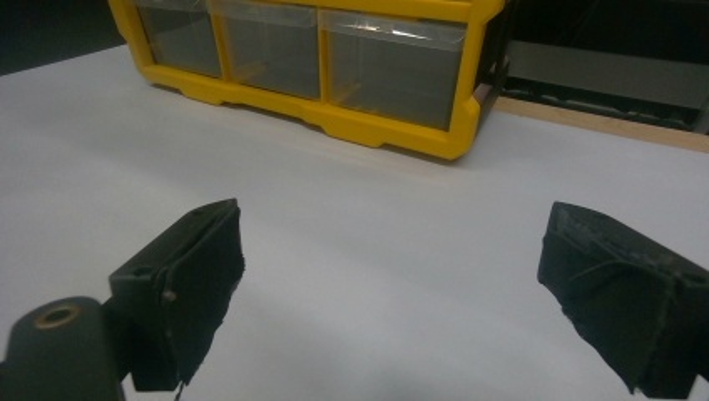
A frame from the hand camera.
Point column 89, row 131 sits 13.6 inches from the camera.
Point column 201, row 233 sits 2.9 inches from the camera.
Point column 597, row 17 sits 58.9 inches from the camera.
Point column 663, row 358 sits 2.5 inches from the camera.
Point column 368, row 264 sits 8.4 inches from the camera.
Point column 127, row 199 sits 10.3 inches from the camera.
